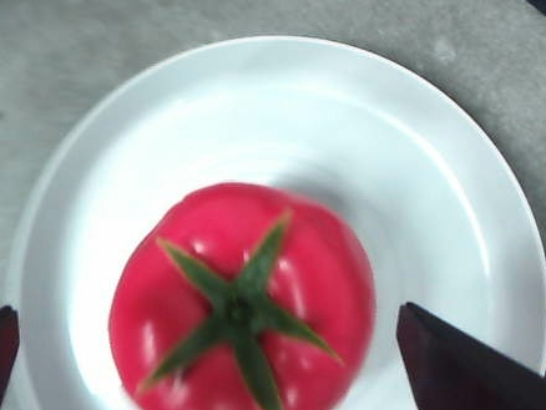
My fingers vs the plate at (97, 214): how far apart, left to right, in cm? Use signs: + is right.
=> -4.6
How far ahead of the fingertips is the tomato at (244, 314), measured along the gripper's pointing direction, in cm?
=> 2.1
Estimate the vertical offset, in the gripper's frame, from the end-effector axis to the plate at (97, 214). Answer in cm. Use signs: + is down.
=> 2.1
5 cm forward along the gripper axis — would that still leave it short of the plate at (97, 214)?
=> Yes
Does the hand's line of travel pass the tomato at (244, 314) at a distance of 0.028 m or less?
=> Yes
